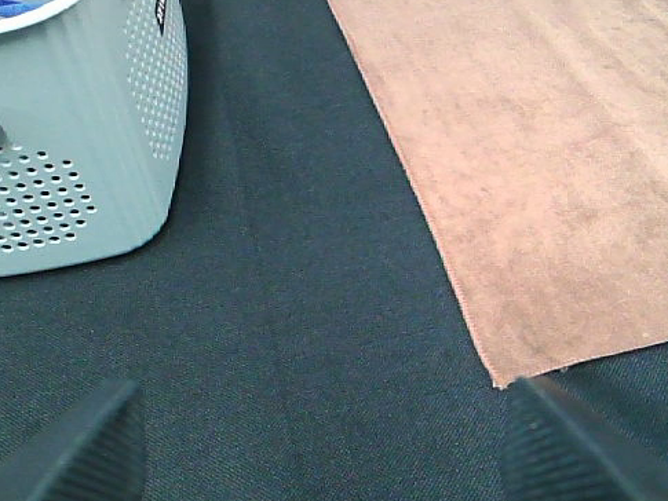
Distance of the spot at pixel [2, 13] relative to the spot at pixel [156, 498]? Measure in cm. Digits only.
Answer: 47.5
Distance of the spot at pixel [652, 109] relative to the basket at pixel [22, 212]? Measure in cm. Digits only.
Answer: 46.3
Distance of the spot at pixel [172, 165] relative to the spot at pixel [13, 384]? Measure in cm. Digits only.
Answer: 18.2
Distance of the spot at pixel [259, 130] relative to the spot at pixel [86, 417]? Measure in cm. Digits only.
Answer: 47.5
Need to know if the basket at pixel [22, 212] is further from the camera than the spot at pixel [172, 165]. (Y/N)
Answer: N.
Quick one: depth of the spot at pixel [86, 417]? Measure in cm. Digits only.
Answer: 9.9
